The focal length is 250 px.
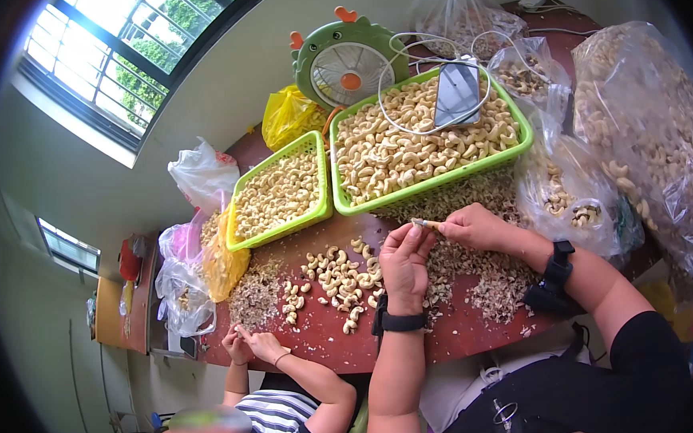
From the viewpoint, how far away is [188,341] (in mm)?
763

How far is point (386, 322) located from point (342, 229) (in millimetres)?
235

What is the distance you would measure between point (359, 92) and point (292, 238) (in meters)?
0.397

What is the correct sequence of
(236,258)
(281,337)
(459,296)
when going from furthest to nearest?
(236,258) → (281,337) → (459,296)

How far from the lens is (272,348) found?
424 millimetres

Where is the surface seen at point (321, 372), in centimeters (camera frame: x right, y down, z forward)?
(-4.9, 28.5, 38.2)

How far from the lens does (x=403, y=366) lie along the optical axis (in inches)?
11.33

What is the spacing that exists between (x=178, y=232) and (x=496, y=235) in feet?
3.391

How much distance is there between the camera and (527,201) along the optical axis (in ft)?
0.853

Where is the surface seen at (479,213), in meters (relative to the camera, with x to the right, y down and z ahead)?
(0.178, -0.005, 0.295)

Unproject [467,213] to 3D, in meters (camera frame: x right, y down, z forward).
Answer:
(0.163, -0.005, 0.302)

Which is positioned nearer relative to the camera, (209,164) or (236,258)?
(236,258)

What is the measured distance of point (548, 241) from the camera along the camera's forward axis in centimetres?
23.7

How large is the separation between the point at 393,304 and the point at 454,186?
0.720ft

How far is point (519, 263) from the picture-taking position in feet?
0.966

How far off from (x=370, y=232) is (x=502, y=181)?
26.8cm

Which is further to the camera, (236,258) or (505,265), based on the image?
(236,258)

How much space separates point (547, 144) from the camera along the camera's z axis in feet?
0.625

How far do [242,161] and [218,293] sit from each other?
2.037 feet

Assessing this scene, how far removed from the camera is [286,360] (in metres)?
0.401

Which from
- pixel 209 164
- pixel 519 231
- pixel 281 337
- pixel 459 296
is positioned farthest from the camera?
pixel 209 164

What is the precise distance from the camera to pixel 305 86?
1.672ft

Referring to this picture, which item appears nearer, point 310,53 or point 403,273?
point 403,273
